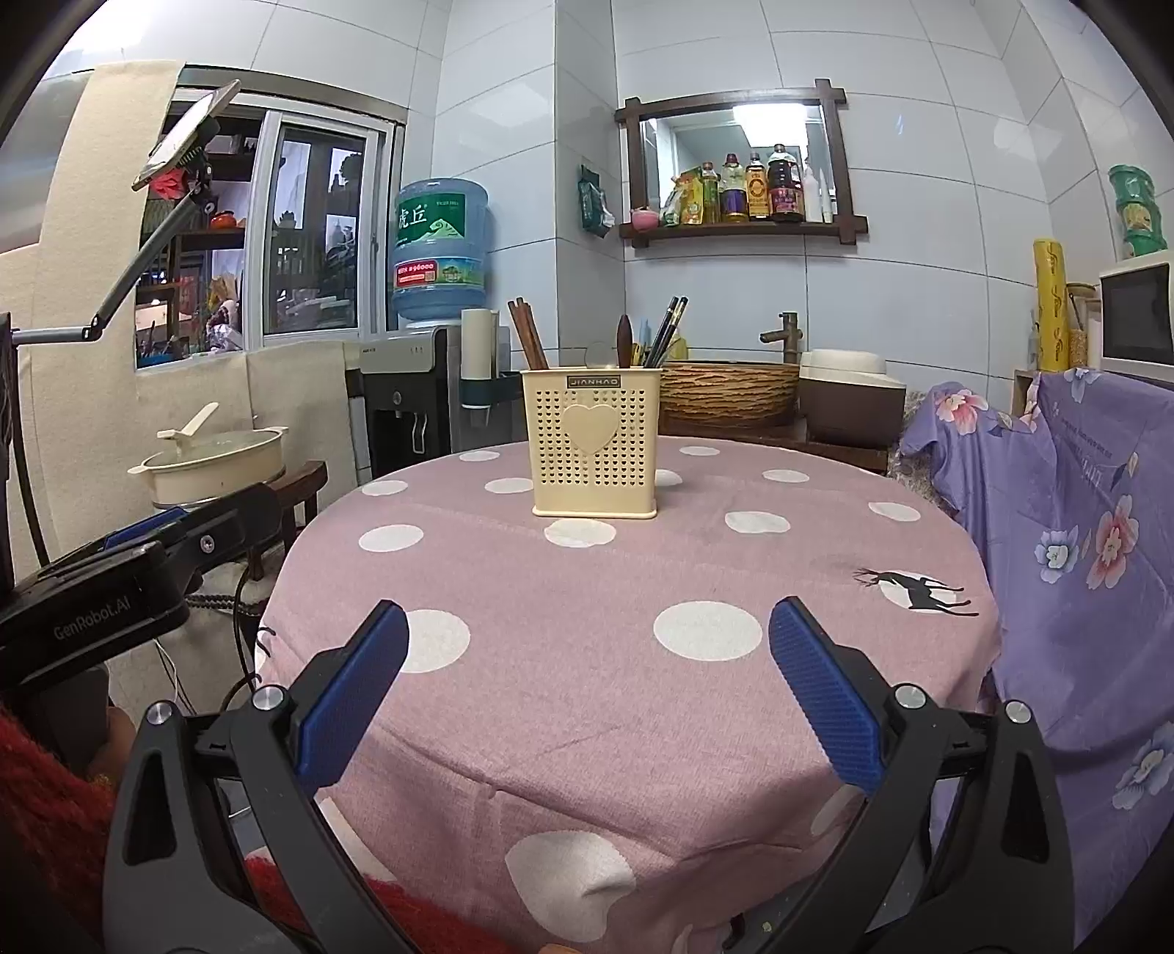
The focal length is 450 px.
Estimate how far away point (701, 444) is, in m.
0.818
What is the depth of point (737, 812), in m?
0.145
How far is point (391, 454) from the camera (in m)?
1.185
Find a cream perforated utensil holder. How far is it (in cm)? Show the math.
Pixel: (596, 452)
Edges: (529, 442), (655, 443)
Size in pixels = sqrt((655 - 529)**2 + (443 - 442)**2) = 126 px
True size ~ 12.9 cm
Depth = focal length * true size / size in pixels = 450 * 12.9 / 126 = 46.1 cm
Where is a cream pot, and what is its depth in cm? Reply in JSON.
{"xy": [216, 459], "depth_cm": 50.7}
